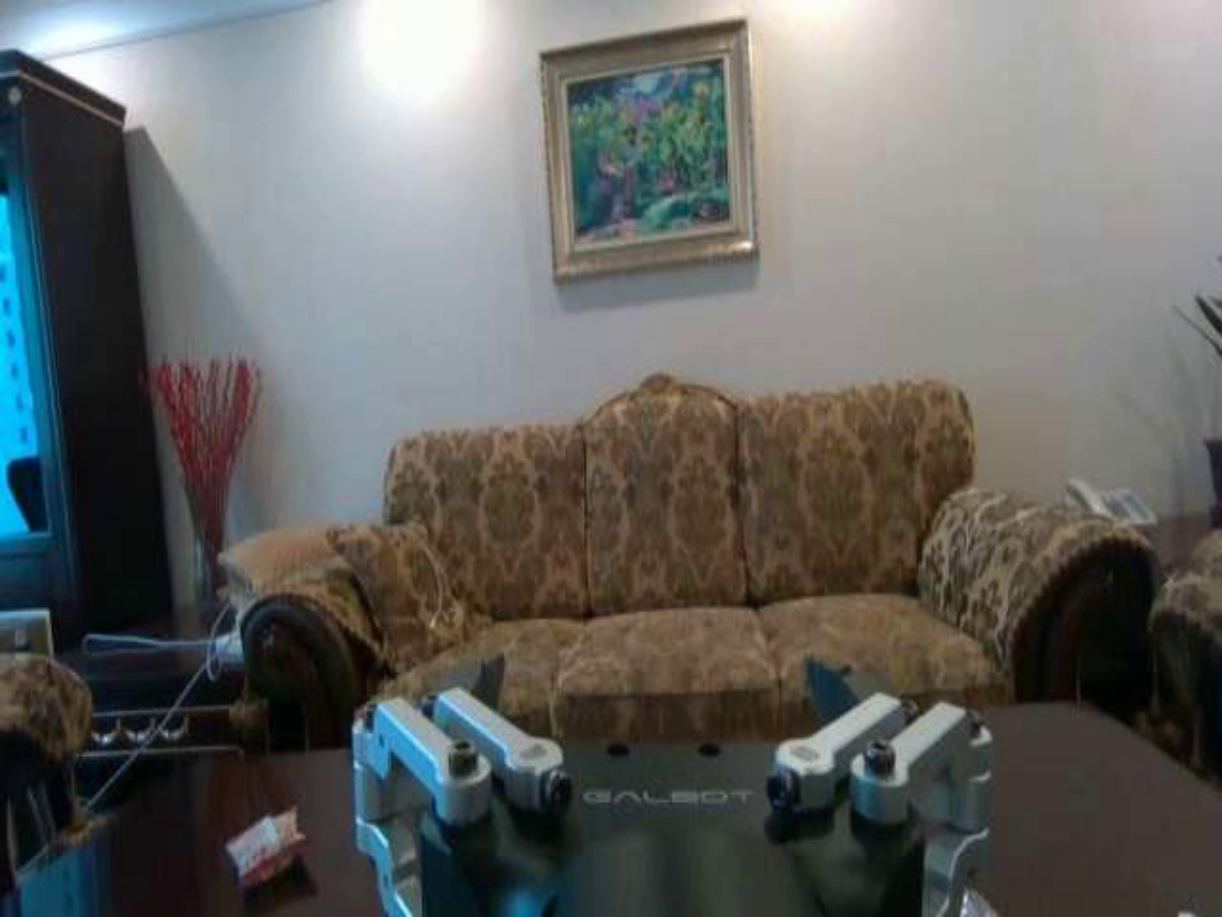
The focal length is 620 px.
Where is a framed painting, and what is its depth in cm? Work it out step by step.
Pixel: (650, 146)
Edges: (549, 155), (753, 142)
Apparent size = √((753 - 549)² + (155 - 142)²) = 204 px
Physical size ≈ 77.0 cm
Depth = focal length × physical size / apparent size = 620 × 77.0 / 204 = 234.0 cm
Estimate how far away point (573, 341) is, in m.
2.424
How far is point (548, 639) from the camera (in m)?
1.865
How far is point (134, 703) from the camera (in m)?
1.785
